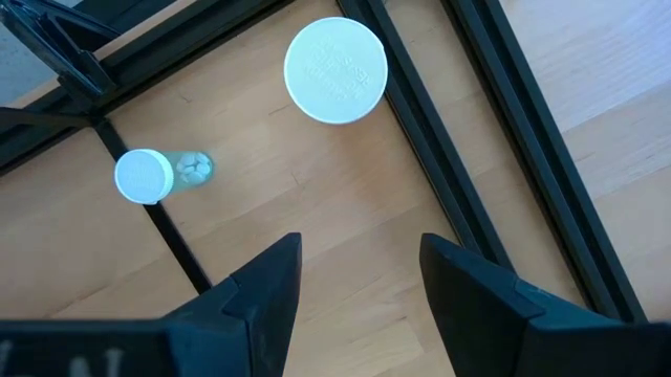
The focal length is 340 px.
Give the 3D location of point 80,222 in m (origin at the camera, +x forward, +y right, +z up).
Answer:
(0.235, -0.179, -0.026)

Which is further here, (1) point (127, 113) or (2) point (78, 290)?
(2) point (78, 290)

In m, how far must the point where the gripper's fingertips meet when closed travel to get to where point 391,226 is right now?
0.110

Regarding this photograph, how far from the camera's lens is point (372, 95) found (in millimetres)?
145

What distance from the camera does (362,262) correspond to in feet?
0.723

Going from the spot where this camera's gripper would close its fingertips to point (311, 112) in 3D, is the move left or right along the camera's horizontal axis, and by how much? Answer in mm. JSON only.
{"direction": "left", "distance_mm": 20}

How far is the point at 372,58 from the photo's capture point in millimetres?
143

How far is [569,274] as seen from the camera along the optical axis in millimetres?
213

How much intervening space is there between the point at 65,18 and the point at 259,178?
154mm

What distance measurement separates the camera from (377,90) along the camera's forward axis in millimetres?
145

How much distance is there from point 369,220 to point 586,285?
0.452 feet

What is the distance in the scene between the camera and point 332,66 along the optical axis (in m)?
0.144

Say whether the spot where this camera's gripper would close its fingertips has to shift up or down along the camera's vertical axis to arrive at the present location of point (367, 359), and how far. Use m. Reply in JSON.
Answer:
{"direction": "down", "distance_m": 0.100}

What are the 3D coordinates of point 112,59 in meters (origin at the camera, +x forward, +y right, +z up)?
(0.198, -0.132, 0.076)

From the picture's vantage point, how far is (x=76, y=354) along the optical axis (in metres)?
0.033

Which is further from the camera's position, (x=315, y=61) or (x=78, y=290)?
(x=78, y=290)

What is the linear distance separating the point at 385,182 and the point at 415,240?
0.042m

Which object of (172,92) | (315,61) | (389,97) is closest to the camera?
(315,61)

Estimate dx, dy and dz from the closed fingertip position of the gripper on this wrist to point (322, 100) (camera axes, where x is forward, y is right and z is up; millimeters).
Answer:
(37, -15, 56)

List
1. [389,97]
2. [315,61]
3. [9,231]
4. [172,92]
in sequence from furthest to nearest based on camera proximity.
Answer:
[9,231] → [172,92] → [389,97] → [315,61]

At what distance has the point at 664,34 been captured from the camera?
7.46 inches

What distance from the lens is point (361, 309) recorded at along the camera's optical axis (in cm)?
22.3

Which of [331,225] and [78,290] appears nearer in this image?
[331,225]

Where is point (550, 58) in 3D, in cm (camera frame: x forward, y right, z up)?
(19.7, 12.9, 7.6)

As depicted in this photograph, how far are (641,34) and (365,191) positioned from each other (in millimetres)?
183

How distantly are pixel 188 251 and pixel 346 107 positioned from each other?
15.6 cm

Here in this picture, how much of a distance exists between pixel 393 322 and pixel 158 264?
16.7 centimetres
